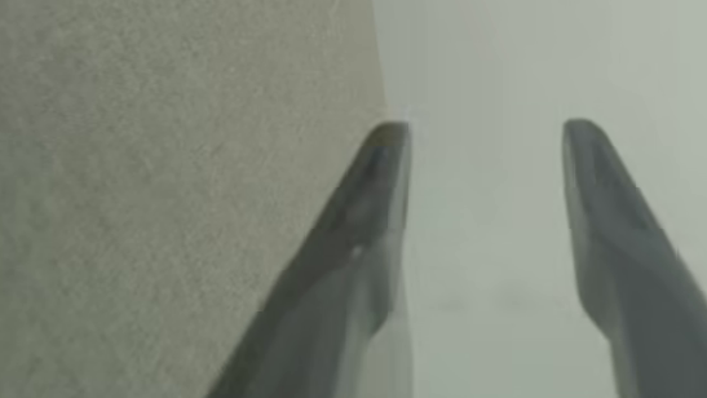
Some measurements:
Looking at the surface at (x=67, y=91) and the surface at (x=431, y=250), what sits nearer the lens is the surface at (x=67, y=91).
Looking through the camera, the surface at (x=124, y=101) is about 18.9 cm away.
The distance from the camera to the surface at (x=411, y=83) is 71.8 cm.
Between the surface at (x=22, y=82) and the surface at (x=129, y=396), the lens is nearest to the surface at (x=22, y=82).
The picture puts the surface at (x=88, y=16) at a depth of 17.0 cm.
